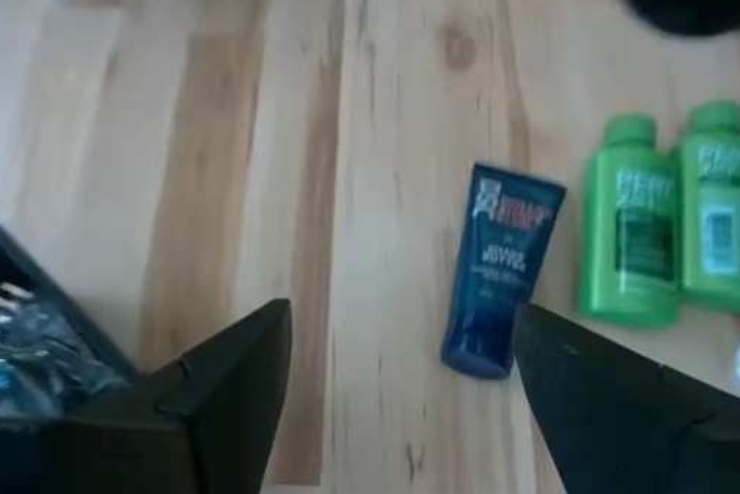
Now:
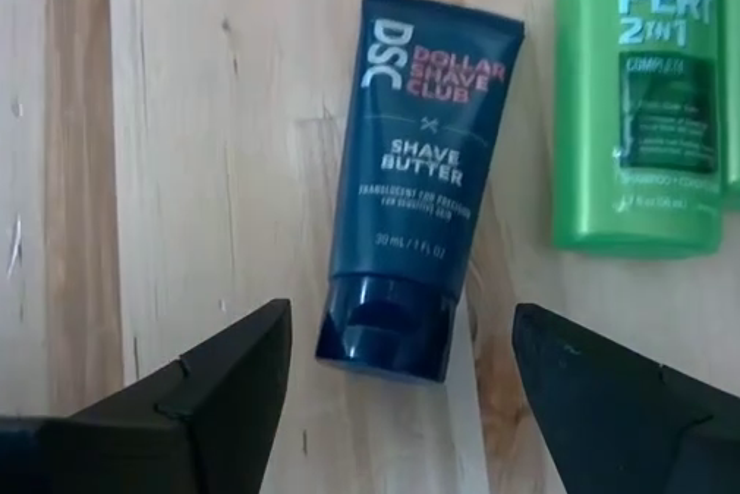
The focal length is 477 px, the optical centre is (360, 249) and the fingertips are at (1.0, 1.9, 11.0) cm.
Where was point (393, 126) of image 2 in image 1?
[488, 238]
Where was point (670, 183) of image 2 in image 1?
[644, 282]
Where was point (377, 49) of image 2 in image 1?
[481, 195]
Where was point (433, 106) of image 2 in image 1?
[510, 229]
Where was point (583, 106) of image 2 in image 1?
[596, 236]
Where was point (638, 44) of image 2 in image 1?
[627, 205]
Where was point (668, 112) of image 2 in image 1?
[643, 243]
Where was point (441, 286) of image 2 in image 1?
[510, 320]
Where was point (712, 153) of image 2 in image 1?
[670, 268]
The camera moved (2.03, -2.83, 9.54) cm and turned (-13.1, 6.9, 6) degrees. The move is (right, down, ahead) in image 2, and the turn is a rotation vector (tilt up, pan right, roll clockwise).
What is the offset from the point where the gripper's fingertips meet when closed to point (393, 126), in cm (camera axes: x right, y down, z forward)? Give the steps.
Match in image 1: (488, 238)
Lens distortion: small
Corrected for the turn = (488, 238) rotated by (13.1, -6.9, -6) degrees = (424, 117)
Shift in x = 424 - 393 = 31 px
Pixels from centre = 424 - 360 = 64 px
Depth = (focal length * move right - pixels from centre * move ahead) / shift = (477 * 2.03 - 64 * 9.54) / 31 = (968.31 - 610.56) / 31 = 357.75 / 31 = 11.5 cm
Right of the camera = (x - centre x) * depth / focal length = (393 - 360) * 11.5 / 477 = 0.8 cm
Down from the camera = (y - centre y) * depth / focal length = (126 - 249) * 11.5 / 477 = -3.0 cm
Offset = (right, down, depth) - fingertips = (0.8, -3.0, 11.5) - (1.0, 1.9, 11.0) = (-0.2, -4.9, 0.5) cm
Between the fingers? no
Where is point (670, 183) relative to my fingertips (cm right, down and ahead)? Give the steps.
Match in image 1: (644, 282)
Lens distortion: small
Corrected for the turn = (644, 282) rotated by (13.1, -6.9, -6) degrees = (571, 148)
Shift in x = 571 - 670 = -99 px
Pixels from centre = 571 - 360 = 211 px
Depth = (focal length * move right - pixels from centre * move ahead) / shift = (477 * 2.03 - 211 * 9.54) / (-99) = (968.31 - 2012.94) / (-99) = -1044.63 / (-99) = 10.6 cm
Right of the camera = (x - centre x) * depth / focal length = (670 - 360) * 10.6 / 477 = 6.9 cm
Down from the camera = (y - centre y) * depth / focal length = (183 - 249) * 10.6 / 477 = -1.5 cm
Offset = (right, down, depth) - fingertips = (6.9, -1.5, 10.6) - (1.0, 1.9, 11.0) = (5.9, -3.4, -0.4) cm
Between the fingers? no
